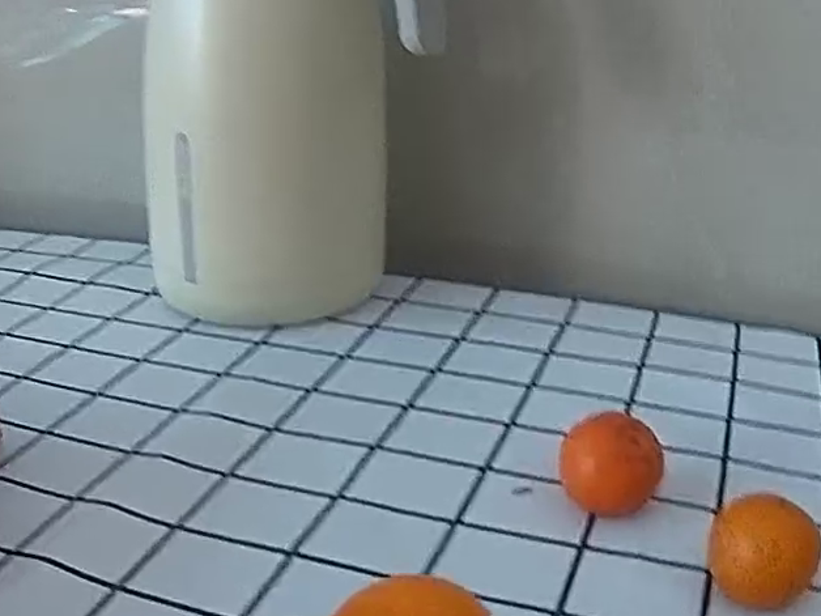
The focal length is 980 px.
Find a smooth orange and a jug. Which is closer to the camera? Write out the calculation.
Smooth orange: pixel (611, 462), depth ≈ 35.2 cm
Jug: pixel (262, 42), depth ≈ 45.8 cm
Comparison: 35.2 < 45.8
Answer: smooth orange
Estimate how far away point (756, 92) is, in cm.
51.3
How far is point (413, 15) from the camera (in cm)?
43.9
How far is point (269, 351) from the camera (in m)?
0.50
